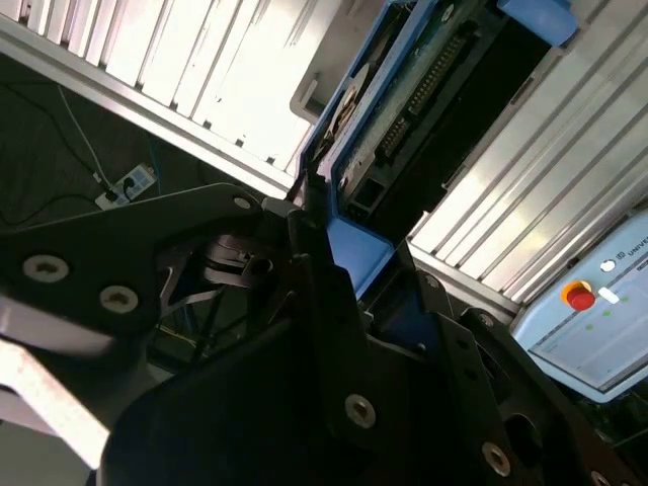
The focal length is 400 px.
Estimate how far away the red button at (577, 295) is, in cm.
48.0
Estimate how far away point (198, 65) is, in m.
0.42
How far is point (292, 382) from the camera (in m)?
0.07
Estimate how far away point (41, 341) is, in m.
0.06
